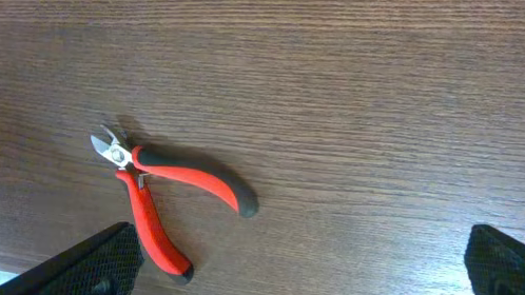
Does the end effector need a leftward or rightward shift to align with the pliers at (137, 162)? left
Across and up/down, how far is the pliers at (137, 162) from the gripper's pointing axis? left by 0.097 metres, down by 0.039 metres
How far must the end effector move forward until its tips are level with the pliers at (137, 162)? around 0.100 metres
